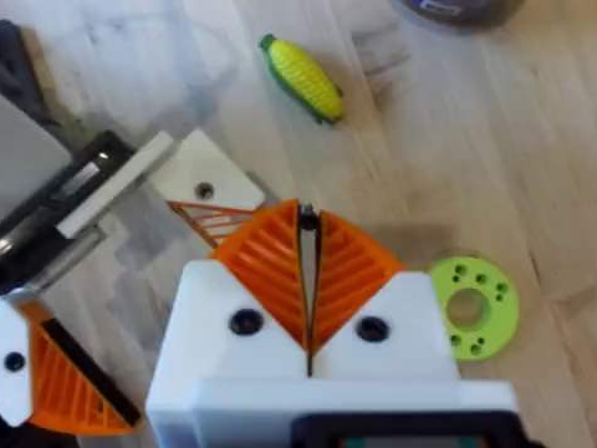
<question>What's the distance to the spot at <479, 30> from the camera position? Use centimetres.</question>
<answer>42.5 cm</answer>
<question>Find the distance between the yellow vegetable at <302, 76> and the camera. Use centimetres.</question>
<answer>39.4 cm</answer>
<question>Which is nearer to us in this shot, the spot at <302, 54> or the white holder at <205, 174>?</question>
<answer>the white holder at <205, 174></answer>
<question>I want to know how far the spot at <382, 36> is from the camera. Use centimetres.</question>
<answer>42.5 cm</answer>
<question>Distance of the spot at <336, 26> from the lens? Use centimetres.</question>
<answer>42.6 cm</answer>
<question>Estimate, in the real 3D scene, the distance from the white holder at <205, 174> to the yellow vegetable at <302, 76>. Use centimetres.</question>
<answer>18.3 cm</answer>
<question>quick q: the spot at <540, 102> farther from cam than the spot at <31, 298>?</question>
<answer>yes</answer>
